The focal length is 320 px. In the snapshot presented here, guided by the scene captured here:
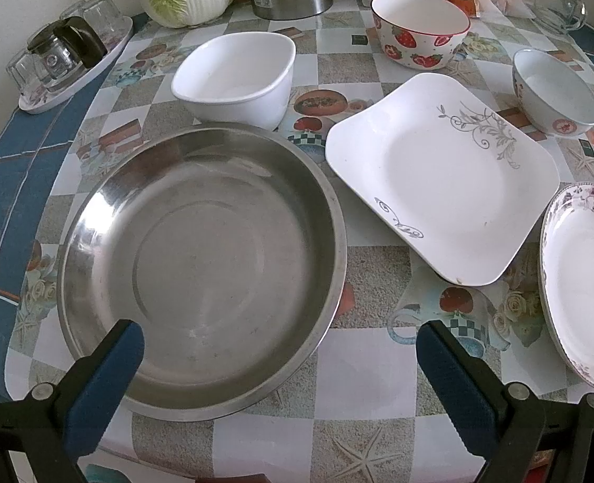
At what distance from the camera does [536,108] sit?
0.746 ft

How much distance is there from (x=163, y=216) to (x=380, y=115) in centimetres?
21.0

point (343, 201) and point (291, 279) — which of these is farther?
point (343, 201)

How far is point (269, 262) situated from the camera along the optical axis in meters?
0.239

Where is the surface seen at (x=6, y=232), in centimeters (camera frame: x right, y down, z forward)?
(-37.5, -0.7, 29.2)

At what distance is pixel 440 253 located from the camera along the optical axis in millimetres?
205

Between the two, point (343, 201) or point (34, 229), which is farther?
point (34, 229)

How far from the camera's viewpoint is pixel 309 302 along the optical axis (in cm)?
21.5

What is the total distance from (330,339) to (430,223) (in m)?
0.113

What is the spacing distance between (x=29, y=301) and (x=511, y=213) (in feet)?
1.511

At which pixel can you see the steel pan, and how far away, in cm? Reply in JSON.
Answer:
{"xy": [201, 268], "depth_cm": 24.3}

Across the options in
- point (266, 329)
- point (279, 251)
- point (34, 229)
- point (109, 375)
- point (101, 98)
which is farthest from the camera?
point (101, 98)

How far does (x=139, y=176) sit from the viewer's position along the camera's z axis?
0.269m

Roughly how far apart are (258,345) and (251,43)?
277 mm

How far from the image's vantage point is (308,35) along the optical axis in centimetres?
35.7

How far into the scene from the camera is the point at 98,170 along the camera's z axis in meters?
0.304

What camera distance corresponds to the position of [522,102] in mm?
245

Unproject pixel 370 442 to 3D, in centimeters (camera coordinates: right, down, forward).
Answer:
(4.9, 12.9, 17.6)
